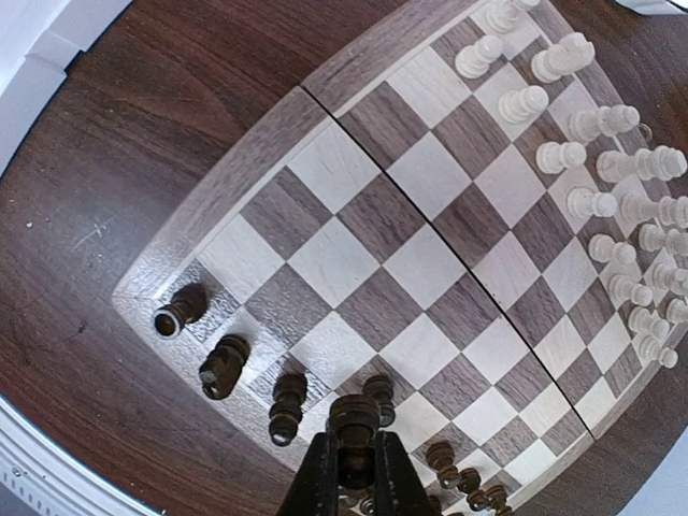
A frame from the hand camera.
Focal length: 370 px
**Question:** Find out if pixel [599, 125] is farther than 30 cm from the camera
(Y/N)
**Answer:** N

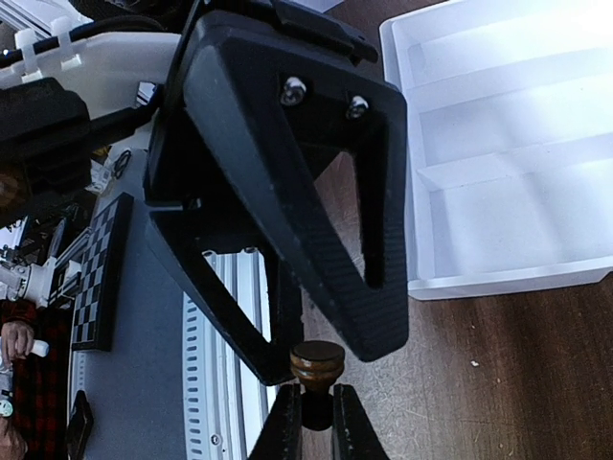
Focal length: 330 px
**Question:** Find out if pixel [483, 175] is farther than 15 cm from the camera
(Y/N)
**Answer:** Y

